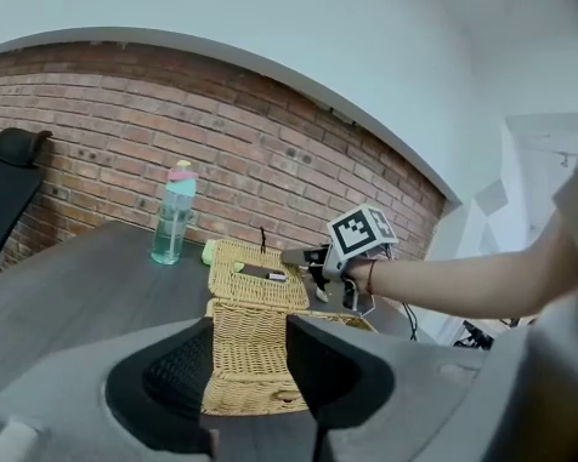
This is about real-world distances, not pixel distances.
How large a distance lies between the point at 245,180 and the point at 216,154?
14.2 centimetres

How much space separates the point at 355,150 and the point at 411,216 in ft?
1.775

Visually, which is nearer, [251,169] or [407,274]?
[407,274]

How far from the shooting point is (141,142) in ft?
1.575

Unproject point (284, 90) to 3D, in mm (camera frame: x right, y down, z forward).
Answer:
(2, -546, 609)

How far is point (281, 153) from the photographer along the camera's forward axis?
66.9 cm

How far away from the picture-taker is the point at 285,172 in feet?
2.277

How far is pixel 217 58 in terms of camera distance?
463 millimetres

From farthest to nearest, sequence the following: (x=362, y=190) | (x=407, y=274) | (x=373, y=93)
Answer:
(x=362, y=190)
(x=373, y=93)
(x=407, y=274)

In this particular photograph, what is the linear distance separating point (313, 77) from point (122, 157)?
0.729 meters

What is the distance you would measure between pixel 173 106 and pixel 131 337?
73.7 cm

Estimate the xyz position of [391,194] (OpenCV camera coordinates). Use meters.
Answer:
(0.534, -0.184, 0.905)

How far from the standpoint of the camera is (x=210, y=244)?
1.945 feet

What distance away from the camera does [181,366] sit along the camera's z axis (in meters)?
0.066

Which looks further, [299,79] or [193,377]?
[299,79]

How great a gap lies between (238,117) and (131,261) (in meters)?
0.588

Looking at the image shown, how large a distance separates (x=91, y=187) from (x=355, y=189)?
3.611ft

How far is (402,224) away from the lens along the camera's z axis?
987 mm

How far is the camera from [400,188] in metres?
0.917

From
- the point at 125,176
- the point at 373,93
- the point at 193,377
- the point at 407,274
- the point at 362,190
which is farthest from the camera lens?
the point at 362,190

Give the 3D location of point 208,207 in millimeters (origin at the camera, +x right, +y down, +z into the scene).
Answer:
(-294, -86, 623)

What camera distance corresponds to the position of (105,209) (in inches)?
18.80

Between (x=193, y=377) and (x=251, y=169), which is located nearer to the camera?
(x=193, y=377)
